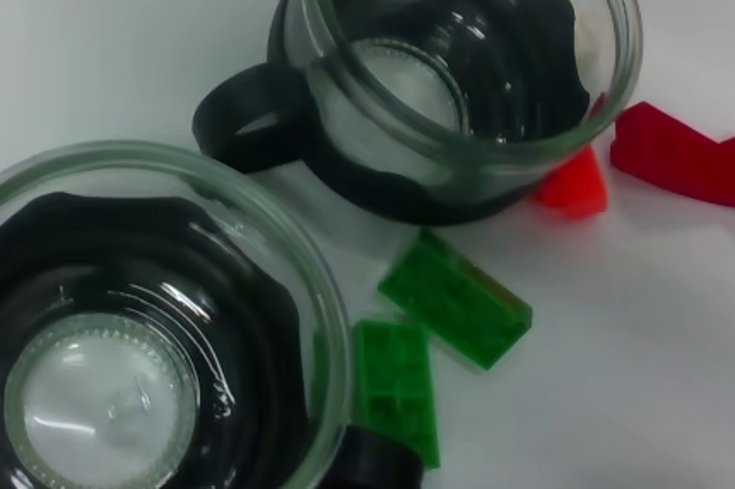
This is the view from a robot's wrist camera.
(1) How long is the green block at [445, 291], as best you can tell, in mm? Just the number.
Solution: 31
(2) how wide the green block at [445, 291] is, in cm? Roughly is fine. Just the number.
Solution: 2
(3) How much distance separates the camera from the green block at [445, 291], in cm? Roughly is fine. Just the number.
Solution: 24
